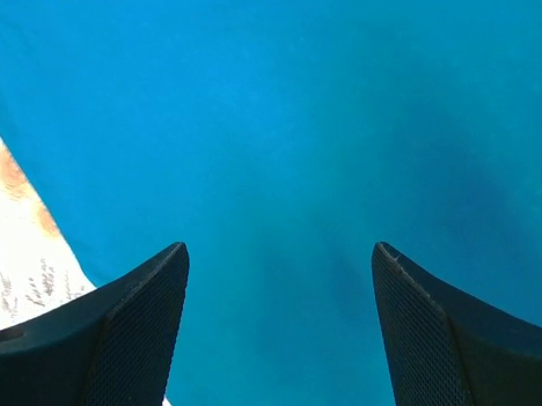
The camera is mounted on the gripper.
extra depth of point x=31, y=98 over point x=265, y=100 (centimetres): 6
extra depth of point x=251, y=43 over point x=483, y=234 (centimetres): 3
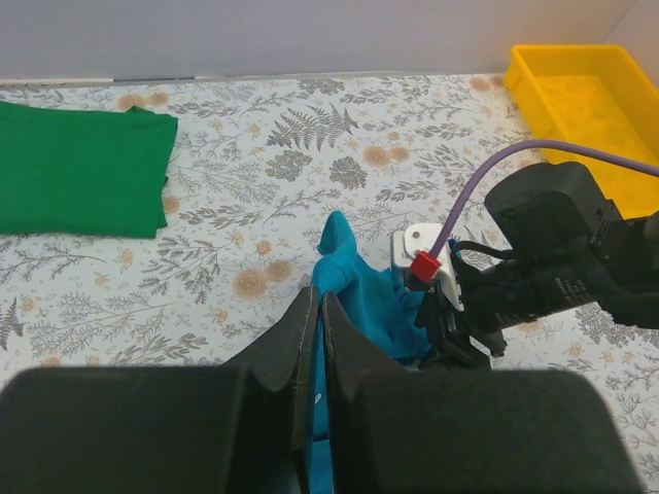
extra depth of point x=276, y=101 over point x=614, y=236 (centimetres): 37
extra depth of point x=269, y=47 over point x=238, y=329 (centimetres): 19
